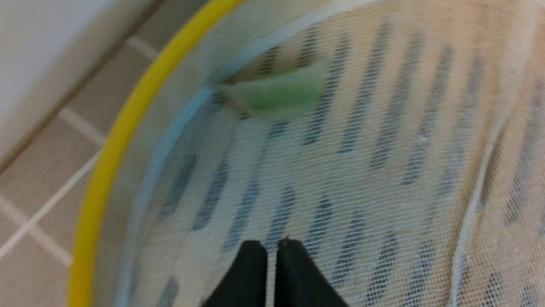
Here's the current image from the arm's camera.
<question>the depth at point (34, 247), in mm?</question>
<answer>192mm.</answer>
<question>Find the real distance, not the image one, between point (5, 39) and point (457, 278). Give it in mm.</question>
<answer>188mm.</answer>
<question>Point (216, 227) — depth, in mm?</question>
<answer>171mm.</answer>
<question>Give the depth of point (243, 217) relative to the camera. Give it in mm.</question>
<answer>173mm.</answer>
